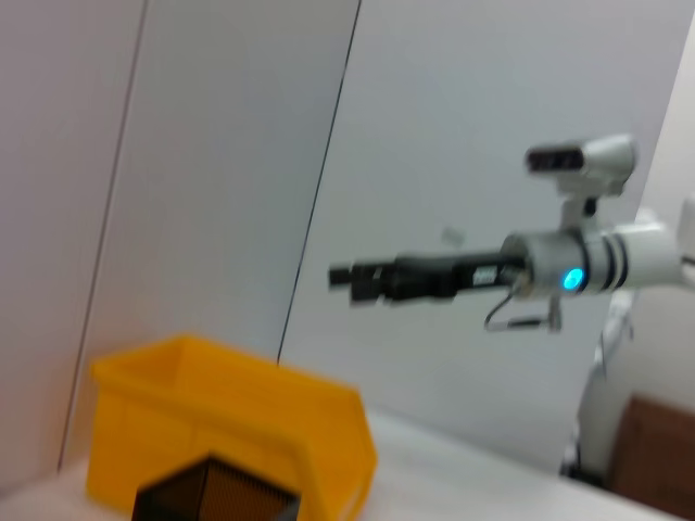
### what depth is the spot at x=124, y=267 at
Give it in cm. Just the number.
58.5

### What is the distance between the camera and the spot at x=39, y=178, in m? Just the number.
0.481

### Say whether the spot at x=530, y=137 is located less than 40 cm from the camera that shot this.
nope

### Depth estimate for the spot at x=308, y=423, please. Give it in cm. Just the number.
60.6

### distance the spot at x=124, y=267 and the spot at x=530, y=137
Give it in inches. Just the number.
20.2

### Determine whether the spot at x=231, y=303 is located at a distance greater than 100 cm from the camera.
nope

